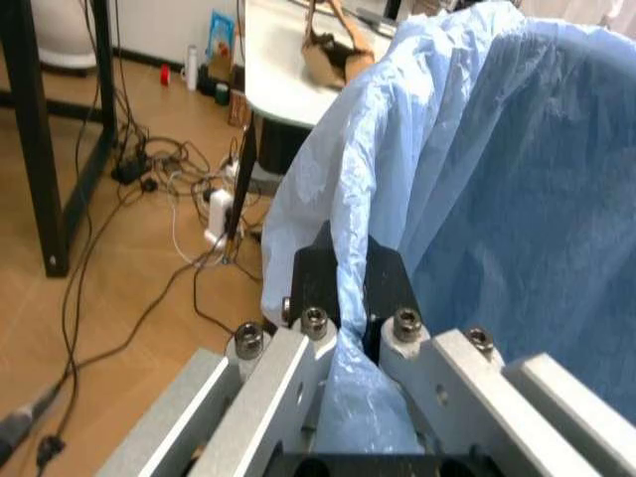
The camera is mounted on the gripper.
Q1. How far from the camera would you say the spot at column 136, row 272 is?
A1. ~1151 mm

Q2. Find the depth of the spot at column 309, row 255.
A2. ~112 mm

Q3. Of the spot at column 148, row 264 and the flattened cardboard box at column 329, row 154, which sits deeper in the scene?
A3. not in the image

Q4. Tell me the distance from the viewpoint to the crinkled light-blue bag at column 497, row 179.
A4. ~189 mm

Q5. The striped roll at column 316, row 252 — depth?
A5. no striped roll in view

